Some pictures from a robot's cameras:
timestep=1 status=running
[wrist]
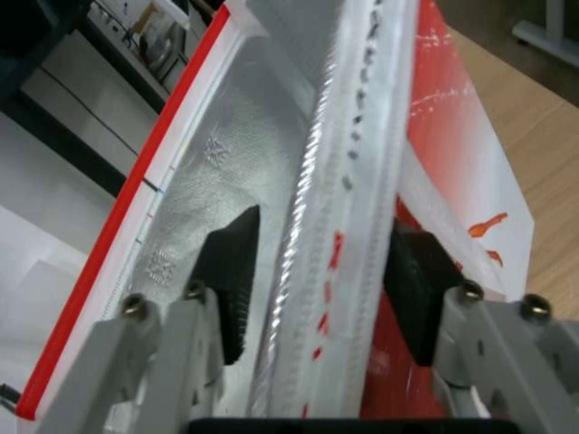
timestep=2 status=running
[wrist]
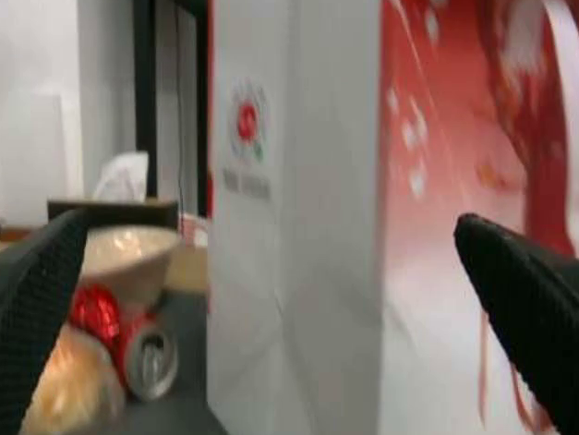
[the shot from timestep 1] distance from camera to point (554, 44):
110.8 centimetres
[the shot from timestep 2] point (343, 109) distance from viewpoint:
21.5 centimetres
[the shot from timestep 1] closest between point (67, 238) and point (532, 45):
point (67, 238)
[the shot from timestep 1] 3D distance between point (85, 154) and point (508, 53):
159.5 centimetres
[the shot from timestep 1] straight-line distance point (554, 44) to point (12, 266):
177.9 centimetres
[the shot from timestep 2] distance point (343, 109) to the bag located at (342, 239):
4.7 centimetres
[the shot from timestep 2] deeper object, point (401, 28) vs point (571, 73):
point (571, 73)
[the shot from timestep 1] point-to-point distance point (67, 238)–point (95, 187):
14.8 centimetres
